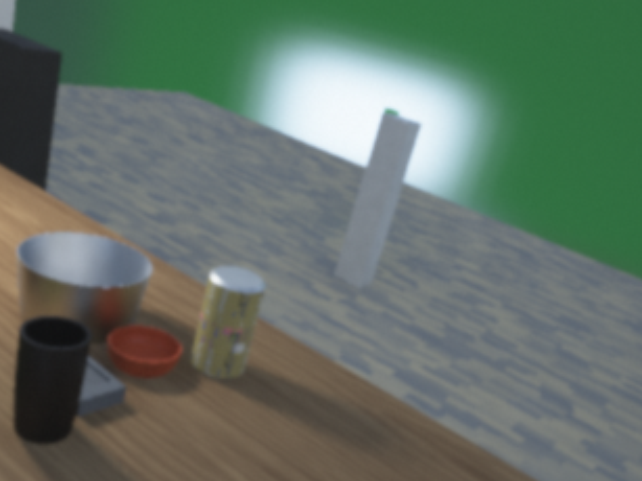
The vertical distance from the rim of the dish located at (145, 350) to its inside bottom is 20 millimeters.
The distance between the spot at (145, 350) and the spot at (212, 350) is 87 millimeters.
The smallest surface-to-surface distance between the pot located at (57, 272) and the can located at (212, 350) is 77 millimeters.
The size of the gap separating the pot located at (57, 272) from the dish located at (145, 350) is 8 millimeters.
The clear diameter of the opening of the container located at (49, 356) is 56 millimeters.
